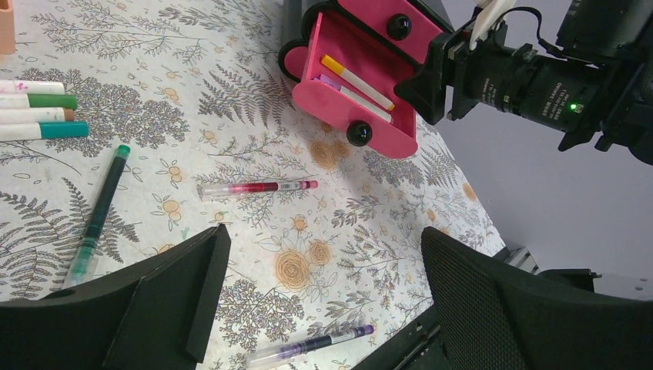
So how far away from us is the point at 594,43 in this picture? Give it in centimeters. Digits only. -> 25.4
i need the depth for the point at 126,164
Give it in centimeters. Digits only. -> 28.0
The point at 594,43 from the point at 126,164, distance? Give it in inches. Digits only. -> 15.4
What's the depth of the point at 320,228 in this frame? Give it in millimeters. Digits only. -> 378
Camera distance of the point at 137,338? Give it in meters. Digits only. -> 0.078
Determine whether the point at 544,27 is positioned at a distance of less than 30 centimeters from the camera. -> nope
